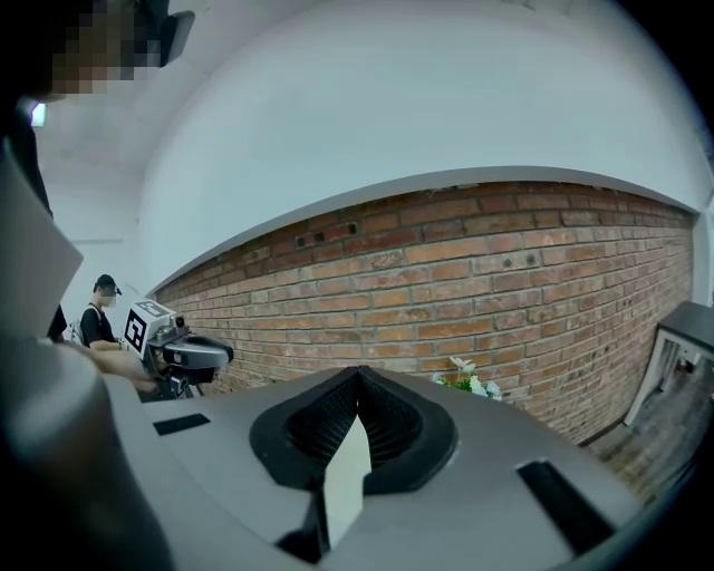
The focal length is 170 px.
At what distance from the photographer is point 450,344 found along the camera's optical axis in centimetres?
47.6

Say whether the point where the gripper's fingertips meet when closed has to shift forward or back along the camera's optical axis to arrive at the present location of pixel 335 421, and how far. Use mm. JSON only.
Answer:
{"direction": "back", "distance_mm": 34}

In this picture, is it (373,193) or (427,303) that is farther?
(427,303)

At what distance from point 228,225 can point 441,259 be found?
0.705 m

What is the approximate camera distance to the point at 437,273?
0.466m

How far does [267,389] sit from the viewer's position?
2.57 inches

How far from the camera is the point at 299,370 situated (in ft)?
2.158

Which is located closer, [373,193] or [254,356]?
[373,193]

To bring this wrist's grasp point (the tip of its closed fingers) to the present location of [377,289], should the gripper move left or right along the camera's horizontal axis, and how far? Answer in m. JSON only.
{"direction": "right", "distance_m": 0.069}

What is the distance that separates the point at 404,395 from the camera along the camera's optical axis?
6.2 cm

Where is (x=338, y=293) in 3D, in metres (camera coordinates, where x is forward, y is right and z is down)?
(0.562, -0.065, 0.025)

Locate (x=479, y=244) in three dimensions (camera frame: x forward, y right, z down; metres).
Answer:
(0.420, 0.350, -0.121)

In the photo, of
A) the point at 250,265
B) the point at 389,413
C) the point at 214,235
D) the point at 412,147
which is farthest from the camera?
the point at 250,265

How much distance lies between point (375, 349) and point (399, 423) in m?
0.516

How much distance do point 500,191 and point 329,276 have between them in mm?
606

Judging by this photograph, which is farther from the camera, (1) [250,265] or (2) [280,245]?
(1) [250,265]

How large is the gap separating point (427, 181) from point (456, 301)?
34.1 cm

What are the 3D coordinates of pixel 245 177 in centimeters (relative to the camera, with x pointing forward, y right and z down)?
(43.5, -36.3, -35.3)

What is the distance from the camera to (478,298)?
0.438m

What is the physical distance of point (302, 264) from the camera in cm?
58.7

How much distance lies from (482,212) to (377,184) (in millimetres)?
322

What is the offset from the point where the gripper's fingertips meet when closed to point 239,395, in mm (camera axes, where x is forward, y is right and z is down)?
(-51, -44, -7)

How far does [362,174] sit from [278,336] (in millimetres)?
667

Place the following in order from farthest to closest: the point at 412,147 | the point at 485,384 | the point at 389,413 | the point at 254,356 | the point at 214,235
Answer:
the point at 254,356
the point at 214,235
the point at 485,384
the point at 412,147
the point at 389,413

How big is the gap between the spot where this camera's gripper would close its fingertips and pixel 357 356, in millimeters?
502

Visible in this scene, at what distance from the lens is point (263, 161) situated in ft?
1.341

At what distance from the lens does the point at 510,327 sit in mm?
414
